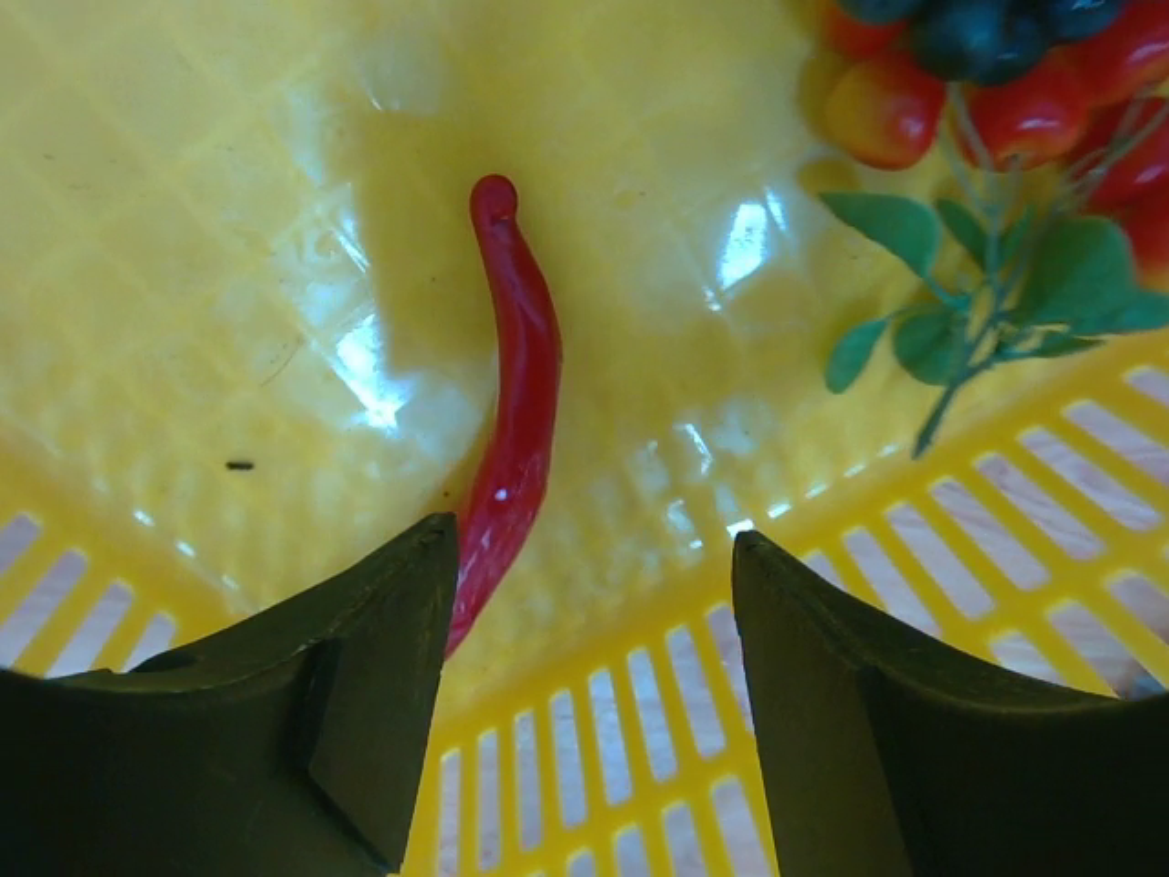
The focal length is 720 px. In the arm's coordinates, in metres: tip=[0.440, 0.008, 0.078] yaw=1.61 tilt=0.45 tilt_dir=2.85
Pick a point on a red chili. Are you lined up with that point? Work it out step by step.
Red chili: at (497, 516)
Going straight down, the gripper lands at: (566, 426)
Gap right in the picture ≈ -0.020 m
Gap up in the picture ≈ -0.013 m
Picture right, in the arm's axes = (cos(yaw), sin(yaw)) = (cos(1.61), sin(1.61)) = (-0.039, 0.999)
Picture up, in the arm's axes = (-sin(yaw), cos(yaw)) = (-0.999, -0.039)
Move = gap right · picture right + gap up · picture up = -0.020 · (-0.039, 0.999) + (-0.013) · (-0.999, -0.039) = (0.014, -0.019) m
Goal = tip + move = (0.440, 0.008) + (0.014, -0.019) = (0.454, -0.011) m
Length of the move = √(0.014² + (-0.019)²) = 0.024 m
Lined up (within 0.02 m)? 0.024 ≥ 0.02, so no
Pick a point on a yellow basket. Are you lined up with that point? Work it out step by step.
Yellow basket: at (242, 274)
Going straight down, the gripper lands at: (566, 426)
Gap right in the picture ≈ -0.075 m
Gap up in the picture ≈ 0.044 m
Picture right, in the arm's axes = (cos(yaw), sin(yaw)) = (cos(1.61), sin(1.61)) = (-0.039, 0.999)
Picture up, in the arm's axes = (-sin(yaw), cos(yaw)) = (-0.999, -0.039)
Move = gap right · picture right + gap up · picture up = -0.075 · (-0.039, 0.999) + 0.044 · (-0.999, -0.039) = (-0.041, -0.077) m
Goal = tip + move = (0.440, 0.008) + (-0.041, -0.077) = (0.399, -0.069) m
Length of the move = √((-0.041)² + (-0.077)²) = 0.087 m
Lined up (within 0.02 m)? 0.087 ≥ 0.02, so no
